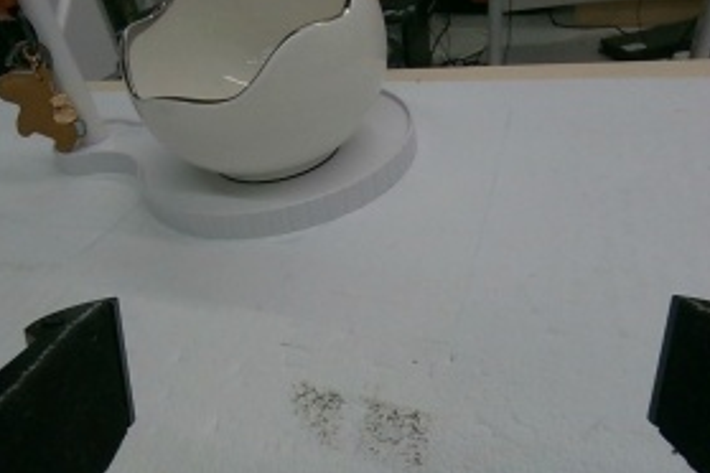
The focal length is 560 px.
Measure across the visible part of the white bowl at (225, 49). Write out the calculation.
Physical span ≈ 12.5 cm
Opposite edges: (128, 86), (380, 86)
Span in the image = 380 − 128 = 252 px
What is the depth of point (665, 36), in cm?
184.9
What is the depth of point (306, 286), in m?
0.246
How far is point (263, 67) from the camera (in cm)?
23.2
